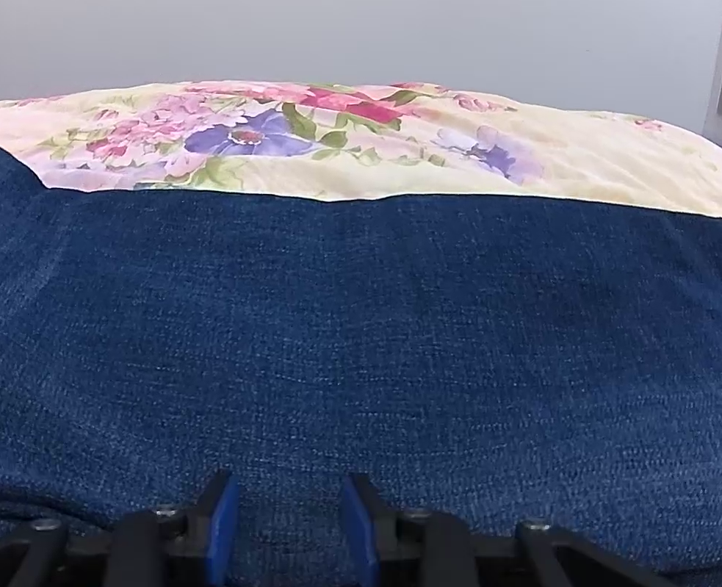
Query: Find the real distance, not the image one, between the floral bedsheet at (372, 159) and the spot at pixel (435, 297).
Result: 19.9 cm
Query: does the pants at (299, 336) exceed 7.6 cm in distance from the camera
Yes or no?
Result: yes
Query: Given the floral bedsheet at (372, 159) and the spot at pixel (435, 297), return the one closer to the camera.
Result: the spot at pixel (435, 297)
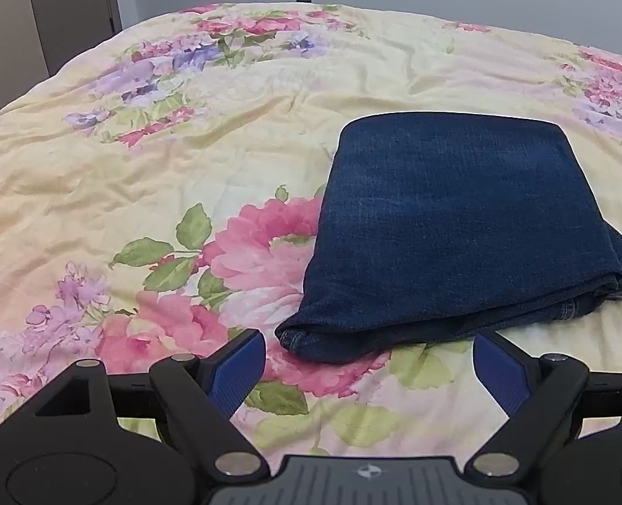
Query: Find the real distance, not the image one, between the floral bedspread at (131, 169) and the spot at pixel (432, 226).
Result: 32.7 cm
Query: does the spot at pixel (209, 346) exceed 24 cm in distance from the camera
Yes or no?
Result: yes
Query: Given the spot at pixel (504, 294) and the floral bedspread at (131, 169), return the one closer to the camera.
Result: the spot at pixel (504, 294)
